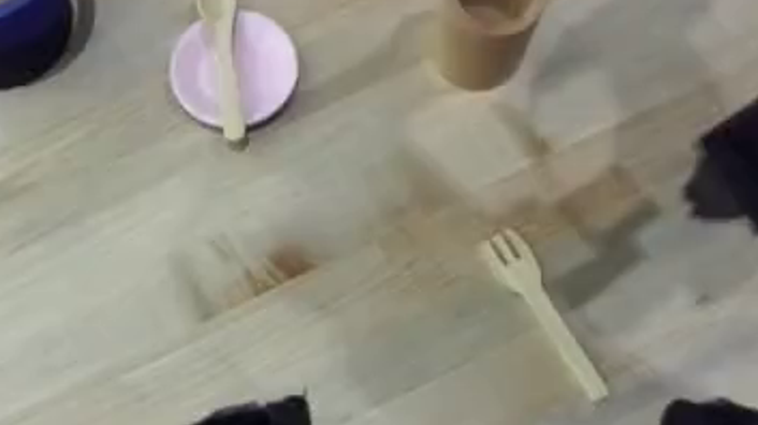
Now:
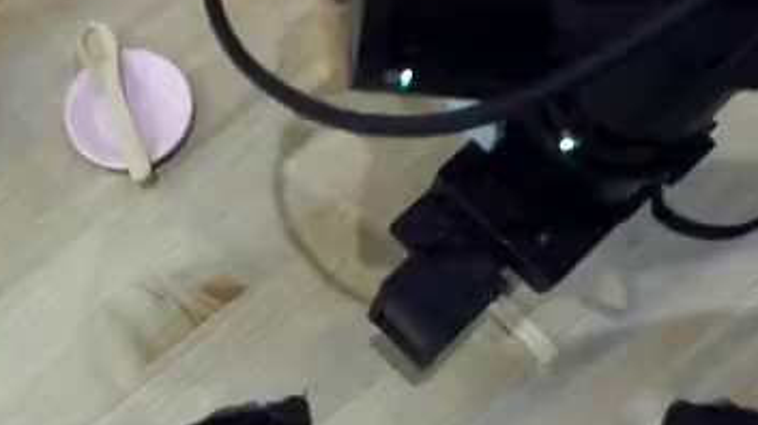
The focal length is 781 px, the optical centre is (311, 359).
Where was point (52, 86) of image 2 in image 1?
[164, 31]
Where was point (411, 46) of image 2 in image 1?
moved
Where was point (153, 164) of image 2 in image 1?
[247, 127]
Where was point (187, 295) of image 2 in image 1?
[255, 262]
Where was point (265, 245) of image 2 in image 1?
[339, 229]
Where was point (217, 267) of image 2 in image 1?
[289, 241]
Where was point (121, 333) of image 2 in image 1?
[183, 285]
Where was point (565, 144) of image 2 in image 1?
moved
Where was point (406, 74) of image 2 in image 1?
moved
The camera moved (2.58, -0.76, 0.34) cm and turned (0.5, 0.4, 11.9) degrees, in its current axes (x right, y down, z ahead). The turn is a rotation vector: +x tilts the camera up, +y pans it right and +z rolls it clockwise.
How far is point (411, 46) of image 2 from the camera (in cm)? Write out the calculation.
Same point in image 1: it moved, so can't triangulate
Depth ≈ 22.1 cm
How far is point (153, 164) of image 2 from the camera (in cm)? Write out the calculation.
Same point in image 1: (247, 127)
Lens distortion: small
With the camera's turn undone = (247, 127) rotated by (-0.5, -0.4, -11.9) degrees = (196, 153)
Shift in x = 196 − 153 = 43 px
Pixels from centre = 196 − 311 = -115 px
Depth = (focal length × move right − pixels from centre × move ahead) / shift = (781 × 2.58 − (-115) × 0.34) / 43 = (2014.98 − (-39.1)) / 43 = 2054.08 / 43 = 47.8 cm
